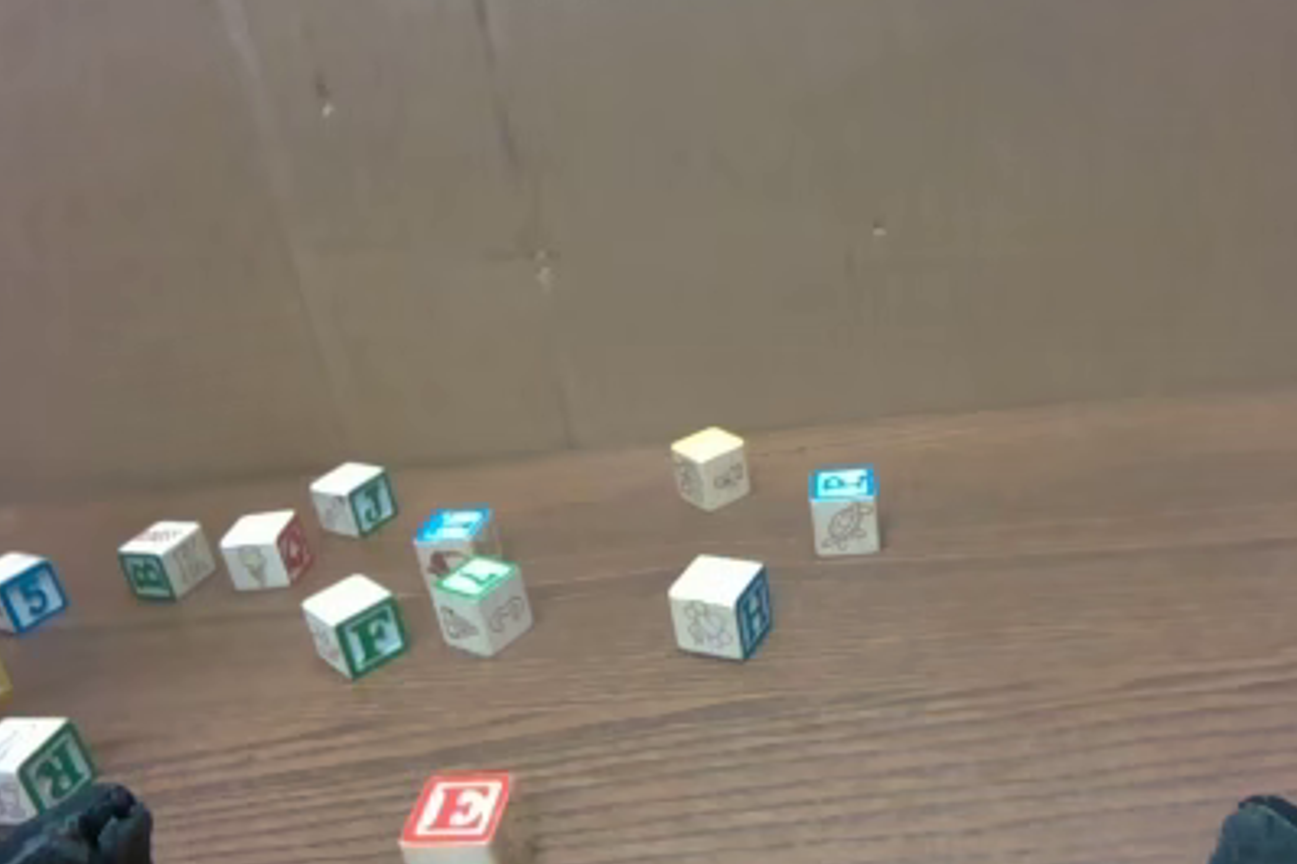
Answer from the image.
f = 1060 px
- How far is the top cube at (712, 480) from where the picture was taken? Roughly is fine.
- 55 centimetres
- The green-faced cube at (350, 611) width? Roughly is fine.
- 4 centimetres
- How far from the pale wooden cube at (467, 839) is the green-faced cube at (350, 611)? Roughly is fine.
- 16 centimetres
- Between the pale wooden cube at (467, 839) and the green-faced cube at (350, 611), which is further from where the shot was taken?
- the green-faced cube
